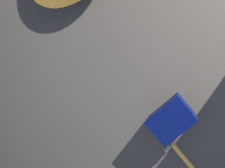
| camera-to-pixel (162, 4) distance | 259 mm |
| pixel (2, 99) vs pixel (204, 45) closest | pixel (204, 45) |
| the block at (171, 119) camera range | 223 mm |
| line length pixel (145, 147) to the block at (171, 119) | 75 mm |
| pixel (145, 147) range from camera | 277 mm |
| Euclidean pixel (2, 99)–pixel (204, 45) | 350 mm |
